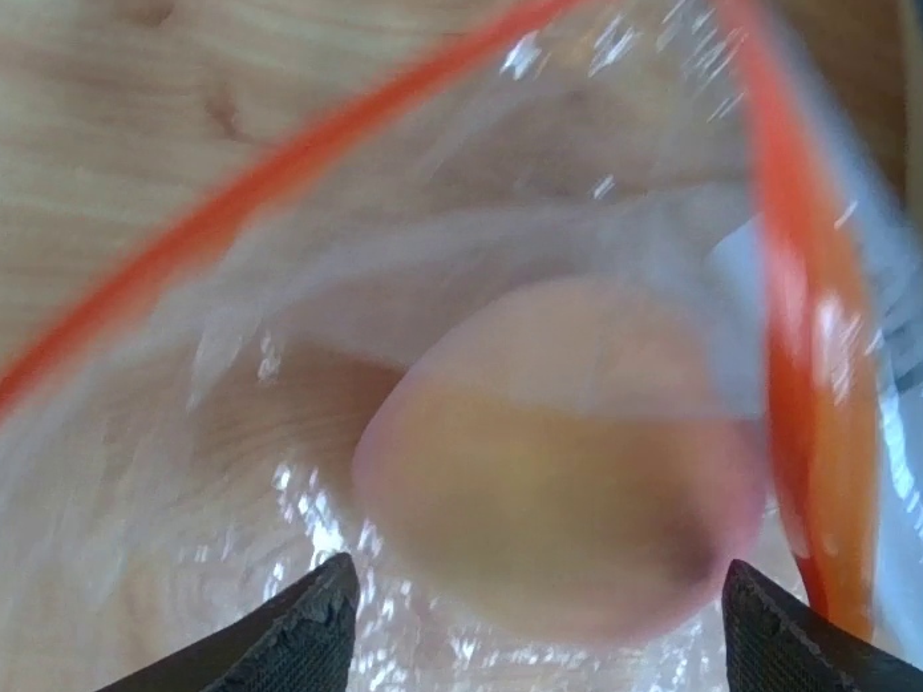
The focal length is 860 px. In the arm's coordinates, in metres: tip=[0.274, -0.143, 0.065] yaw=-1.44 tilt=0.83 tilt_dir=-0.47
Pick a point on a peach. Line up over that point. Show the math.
Peach: at (559, 466)
Where the gripper would land: (408, 507)
Offset right in the picture ≈ 0.012 m
Offset up in the picture ≈ 0.017 m
Picture right, in the arm's axes = (cos(yaw), sin(yaw)) = (cos(-1.44), sin(-1.44)) = (0.130, -0.991)
Picture up, in the arm's axes = (-sin(yaw), cos(yaw)) = (0.991, 0.130)
Move = offset right · picture right + offset up · picture up = 0.012 · (0.130, -0.991) + 0.017 · (0.991, 0.130) = (0.018, -0.010) m
New position = tip + move = (0.274, -0.143) + (0.018, -0.010) = (0.292, -0.153) m
Distance to move = √(0.018² + (-0.010)²) = 0.021 m
Lined up to begin with (within 0.02 m)? 0.021 ≥ 0.02, so no
